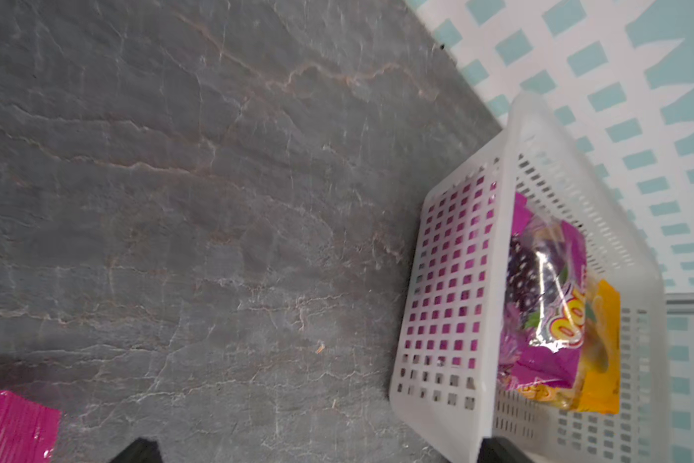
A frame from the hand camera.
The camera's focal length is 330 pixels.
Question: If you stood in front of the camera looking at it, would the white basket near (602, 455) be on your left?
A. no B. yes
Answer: B

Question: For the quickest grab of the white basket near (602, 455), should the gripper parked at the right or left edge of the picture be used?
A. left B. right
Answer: B

